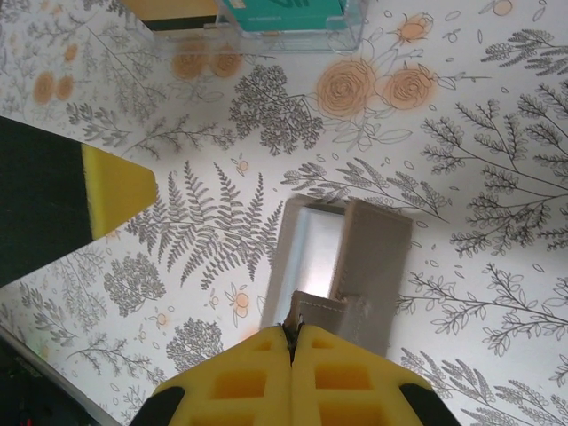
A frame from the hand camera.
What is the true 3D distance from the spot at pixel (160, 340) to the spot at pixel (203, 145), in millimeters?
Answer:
164 mm
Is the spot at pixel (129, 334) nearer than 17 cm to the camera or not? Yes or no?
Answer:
no
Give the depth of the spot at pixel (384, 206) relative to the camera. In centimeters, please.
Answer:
21.5 cm
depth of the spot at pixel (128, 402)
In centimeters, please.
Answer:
29.3 cm
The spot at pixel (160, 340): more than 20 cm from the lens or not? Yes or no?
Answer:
yes
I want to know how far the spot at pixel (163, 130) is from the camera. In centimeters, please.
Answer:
30.3 cm
